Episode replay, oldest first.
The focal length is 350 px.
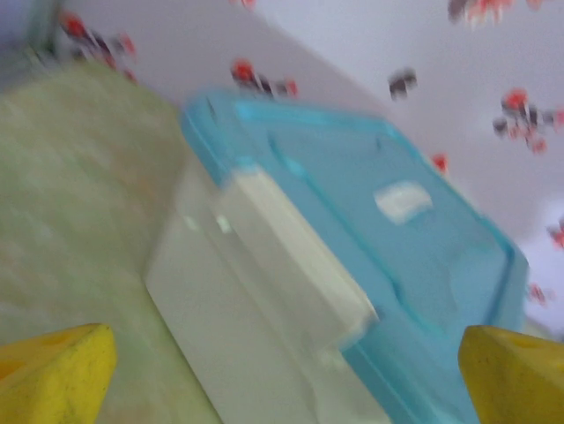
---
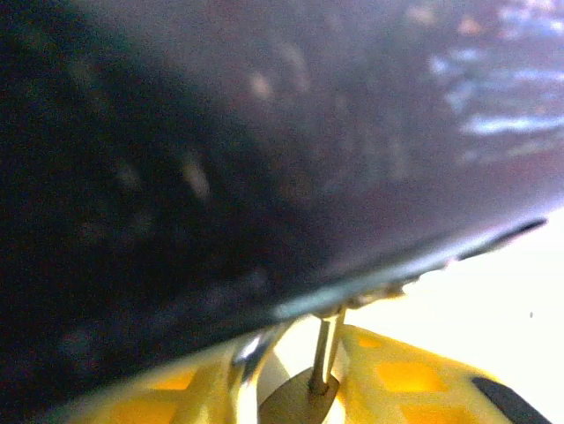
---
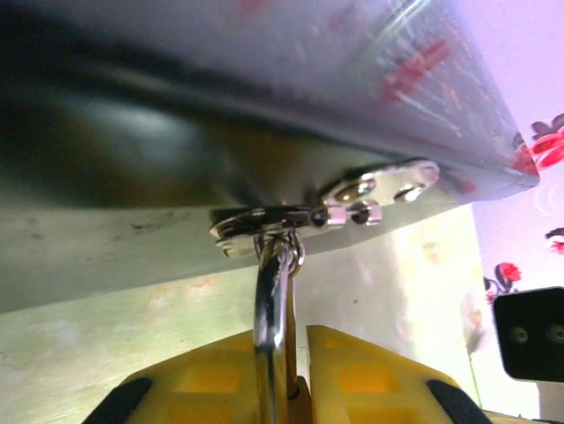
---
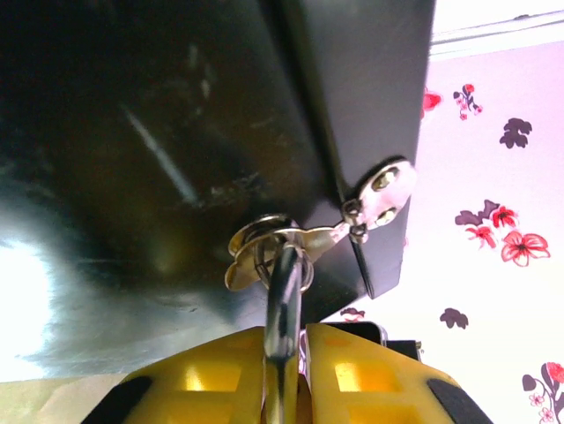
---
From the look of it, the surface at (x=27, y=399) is 14.9 cm from the camera.
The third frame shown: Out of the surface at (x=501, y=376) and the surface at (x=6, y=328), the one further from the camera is the surface at (x=501, y=376).
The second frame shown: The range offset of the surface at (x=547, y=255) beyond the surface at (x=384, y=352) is 11.3 cm.
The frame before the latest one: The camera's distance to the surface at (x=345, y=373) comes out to 6.9 cm.
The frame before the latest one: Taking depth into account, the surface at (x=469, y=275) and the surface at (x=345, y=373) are 43.6 cm apart.
